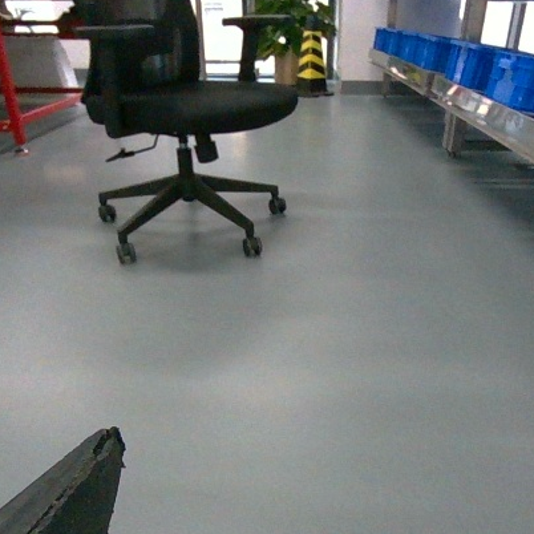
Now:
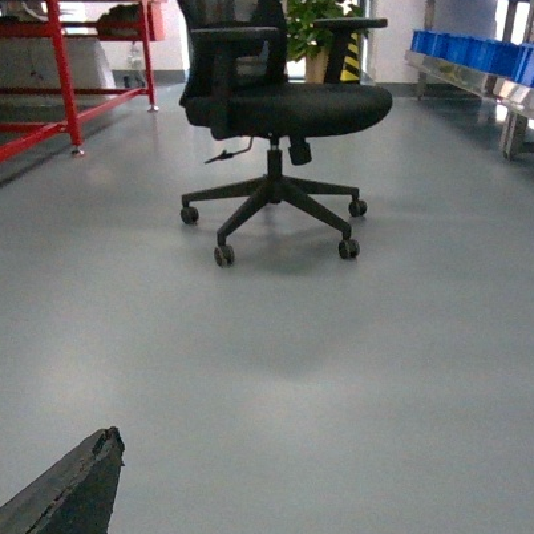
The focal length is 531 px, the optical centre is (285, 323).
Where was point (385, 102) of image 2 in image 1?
[288, 101]
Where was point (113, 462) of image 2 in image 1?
on the gripper
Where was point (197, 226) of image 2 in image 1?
[113, 223]
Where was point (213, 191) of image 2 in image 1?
[129, 189]
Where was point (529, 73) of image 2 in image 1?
[458, 71]
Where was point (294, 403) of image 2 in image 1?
[144, 398]
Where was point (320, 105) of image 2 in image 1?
[216, 103]
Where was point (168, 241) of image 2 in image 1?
[80, 238]
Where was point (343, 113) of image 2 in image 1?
[235, 111]
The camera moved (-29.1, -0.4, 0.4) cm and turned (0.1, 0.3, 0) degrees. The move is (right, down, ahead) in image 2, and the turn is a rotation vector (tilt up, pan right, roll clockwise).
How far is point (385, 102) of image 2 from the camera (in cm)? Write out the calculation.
Match in image 1: (288, 101)
Lens distortion: small
With the camera's turn undone = (288, 101) rotated by (-0.1, -0.3, 0) degrees = (285, 102)
Disparity in x = 285 - 385 = -100 px
Pixels from centre = 285 - 285 = 0 px
Depth = (focal length × move right - pixels from centre × move ahead) / disparity = (531 × (-29.1) - 0 × 0.4) / (-100) = (-15452.1 - 0) / (-100) = -15452.1 / (-100) = 154.5 cm
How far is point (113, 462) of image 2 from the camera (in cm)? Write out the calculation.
Match in image 1: it moves with the camera, so can't triangulate
Depth by eye ≈ 9.9 cm
